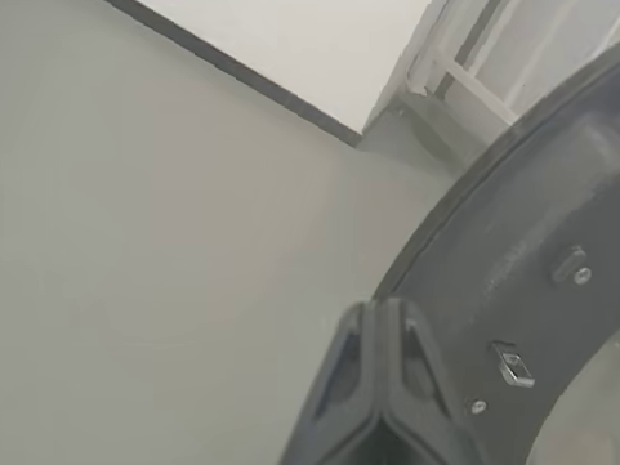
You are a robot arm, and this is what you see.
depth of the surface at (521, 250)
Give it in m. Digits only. 0.207
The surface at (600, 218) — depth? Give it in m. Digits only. 0.203
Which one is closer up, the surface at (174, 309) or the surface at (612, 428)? surface at (612, 428)
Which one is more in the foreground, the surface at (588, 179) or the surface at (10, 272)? surface at (588, 179)
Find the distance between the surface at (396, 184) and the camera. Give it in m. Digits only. 1.681
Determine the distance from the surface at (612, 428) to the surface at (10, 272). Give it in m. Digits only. 0.782
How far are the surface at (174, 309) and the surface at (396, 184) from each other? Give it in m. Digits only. 0.900
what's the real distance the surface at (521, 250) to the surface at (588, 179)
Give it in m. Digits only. 0.033
